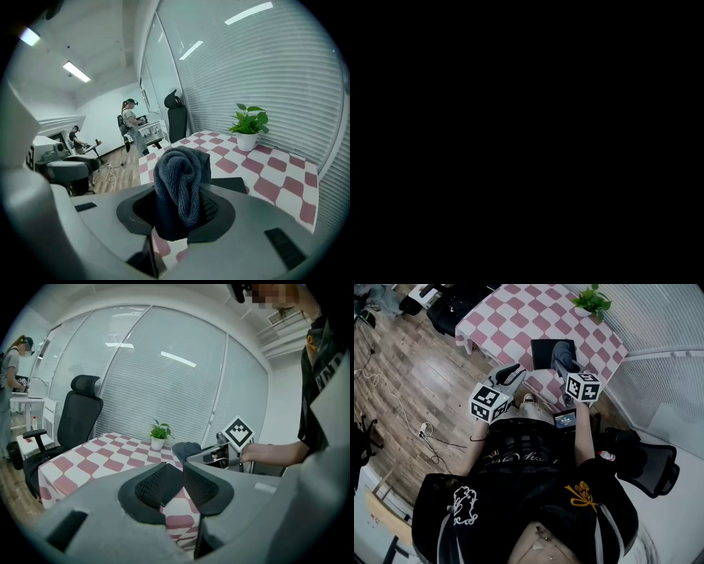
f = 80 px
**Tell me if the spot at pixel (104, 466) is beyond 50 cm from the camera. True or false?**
false

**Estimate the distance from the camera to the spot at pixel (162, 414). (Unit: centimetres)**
I'd estimate 71.6 cm.

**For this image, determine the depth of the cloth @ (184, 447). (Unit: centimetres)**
The cloth @ (184, 447) sits about 24.4 cm away.

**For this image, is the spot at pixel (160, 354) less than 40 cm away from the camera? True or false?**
false

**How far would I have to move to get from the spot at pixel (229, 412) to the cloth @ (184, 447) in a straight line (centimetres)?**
Around 84.6 cm, point to point.

